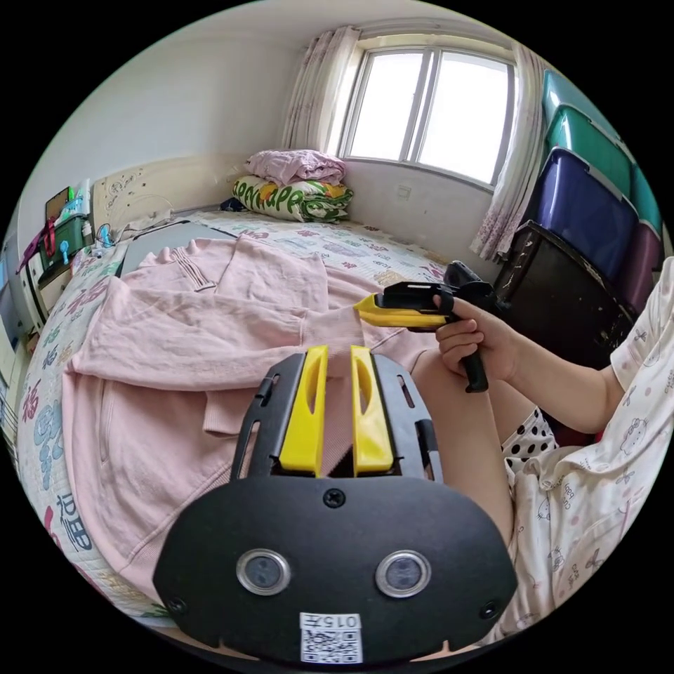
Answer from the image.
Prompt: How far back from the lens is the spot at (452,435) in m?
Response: 0.28 meters from the camera.

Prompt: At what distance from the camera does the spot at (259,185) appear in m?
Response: About 1.71 meters.

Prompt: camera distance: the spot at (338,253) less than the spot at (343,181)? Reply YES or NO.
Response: YES.

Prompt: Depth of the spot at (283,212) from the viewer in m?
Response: Approximately 1.62 meters.

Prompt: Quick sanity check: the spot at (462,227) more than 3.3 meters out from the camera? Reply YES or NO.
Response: NO.

